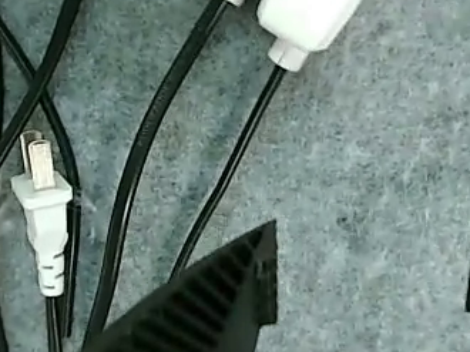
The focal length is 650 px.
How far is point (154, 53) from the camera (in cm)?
20.0
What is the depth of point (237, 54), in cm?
19.6
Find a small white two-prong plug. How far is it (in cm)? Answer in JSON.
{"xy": [43, 193], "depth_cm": 19.1}
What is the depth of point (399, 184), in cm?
19.4
